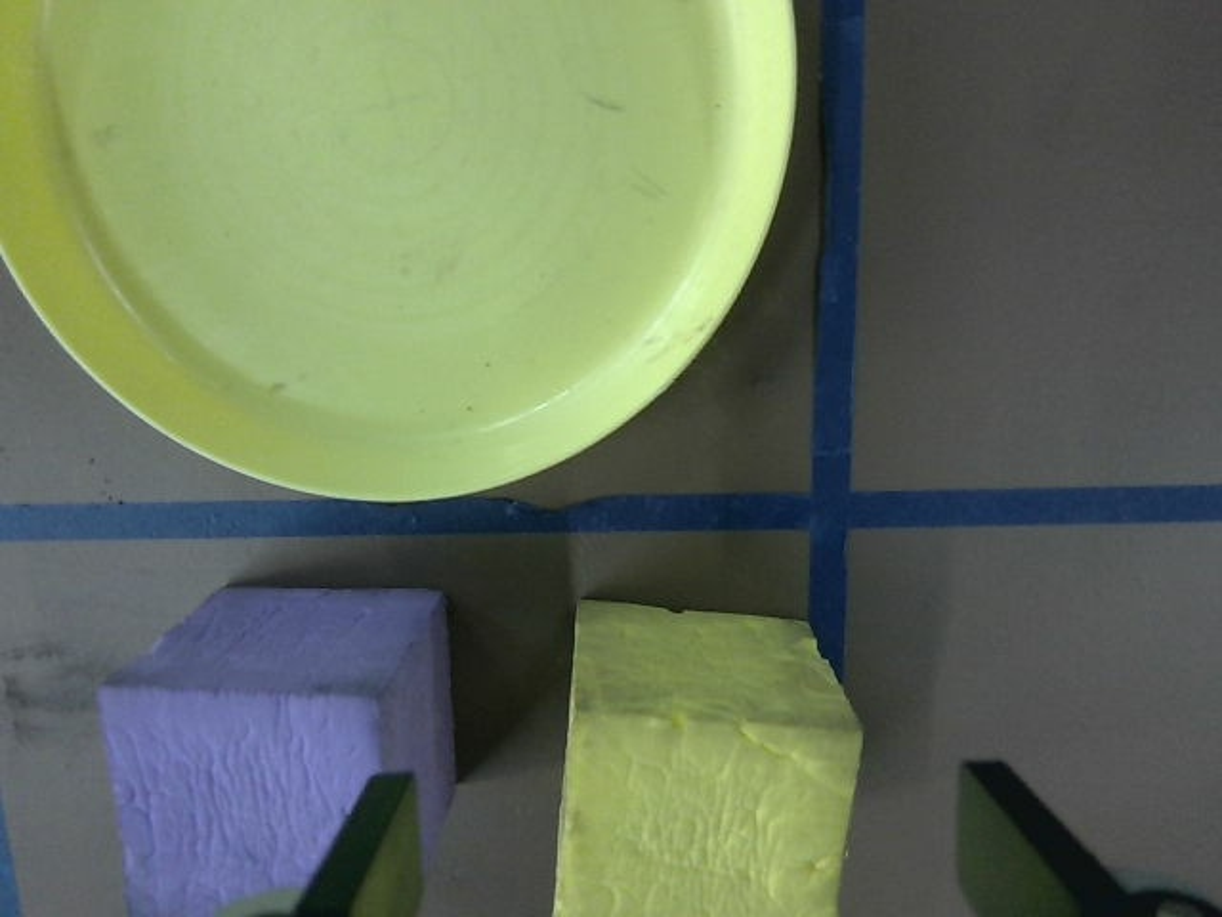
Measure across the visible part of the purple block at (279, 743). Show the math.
Actual size ≈ 7.8 cm
Endpoints: (108, 768), (450, 720)
Size in pixels = √((450 - 108)² + (768 - 720)²) = 345 px
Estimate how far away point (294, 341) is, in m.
0.218
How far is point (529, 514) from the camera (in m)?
0.230
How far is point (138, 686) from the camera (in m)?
0.180
